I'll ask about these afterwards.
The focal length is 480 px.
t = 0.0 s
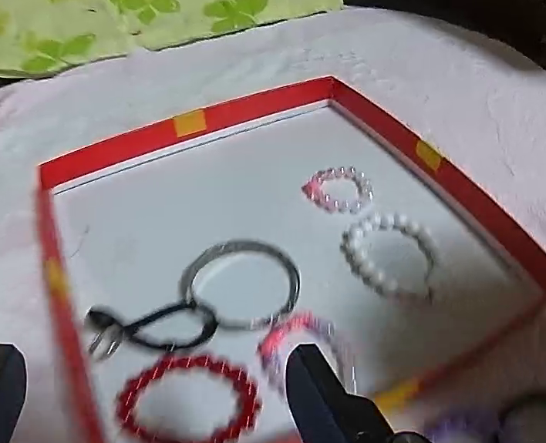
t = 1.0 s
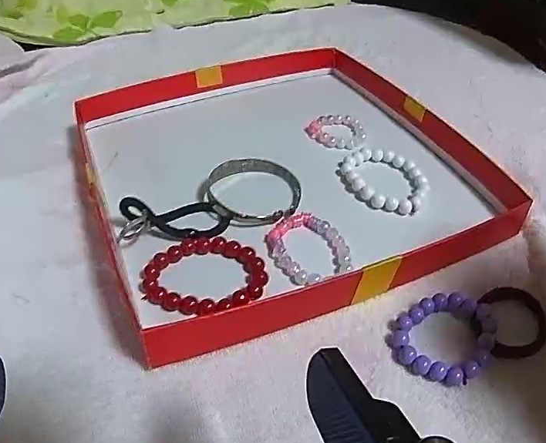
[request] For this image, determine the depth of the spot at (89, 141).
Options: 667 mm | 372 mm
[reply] 372 mm
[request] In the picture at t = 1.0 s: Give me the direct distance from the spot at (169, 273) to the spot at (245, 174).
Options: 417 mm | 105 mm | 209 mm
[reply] 105 mm
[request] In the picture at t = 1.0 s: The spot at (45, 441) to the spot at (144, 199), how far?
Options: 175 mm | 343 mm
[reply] 175 mm
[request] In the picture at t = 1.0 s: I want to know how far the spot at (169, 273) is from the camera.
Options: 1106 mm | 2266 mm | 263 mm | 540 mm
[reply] 263 mm
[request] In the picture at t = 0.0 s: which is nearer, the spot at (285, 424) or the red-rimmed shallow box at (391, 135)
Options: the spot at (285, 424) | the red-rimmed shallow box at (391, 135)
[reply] the spot at (285, 424)
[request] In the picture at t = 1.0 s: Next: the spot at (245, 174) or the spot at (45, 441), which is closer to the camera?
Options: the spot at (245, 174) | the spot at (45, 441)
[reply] the spot at (45, 441)
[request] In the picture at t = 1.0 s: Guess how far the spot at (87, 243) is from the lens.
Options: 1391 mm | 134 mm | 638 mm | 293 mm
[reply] 293 mm
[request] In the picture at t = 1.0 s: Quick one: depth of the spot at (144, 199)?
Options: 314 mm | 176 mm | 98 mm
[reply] 314 mm
